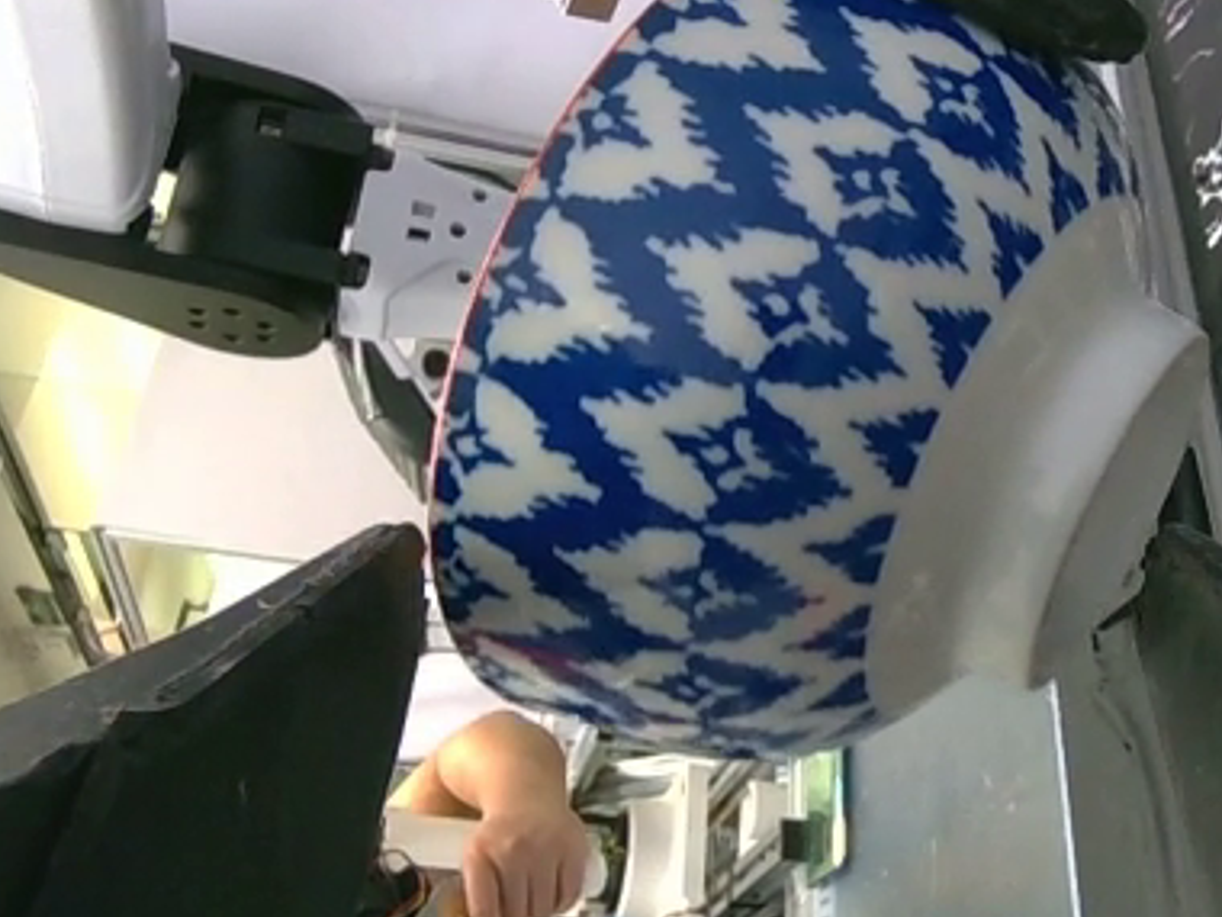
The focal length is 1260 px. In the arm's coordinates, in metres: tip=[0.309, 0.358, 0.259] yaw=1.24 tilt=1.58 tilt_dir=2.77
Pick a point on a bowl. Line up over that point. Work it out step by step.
Bowl: pixel (824, 394)
Where the gripper would land: right of the picture
Offset right in the picture ~ 0.034 m, after correcting for the viewing angle (in raw pixels, the point is left of the landing spot)
Offset up in the picture ~ -0.007 m
Picture right, in the arm's axes = (cos(yaw), sin(yaw)) = (cos(1.24), sin(1.24)) = (0.325, 0.946)
Picture up, in the arm's axes = (-sin(yaw), cos(yaw)) = (-0.946, 0.325)
Move = offset right * picture right + offset up * picture up = 0.034 * (0.325, 0.946) + (-0.007) * (-0.946, 0.325) = (0.018, 0.030) m
Target = tip + move = (0.309, 0.358) + (0.018, 0.030) = (0.327, 0.388) m
Length of the move = sqrt(0.018**2 + 0.030**2) = 0.035 m
Lined up already (within 0.02 m)? 0.035 >= 0.02, so no
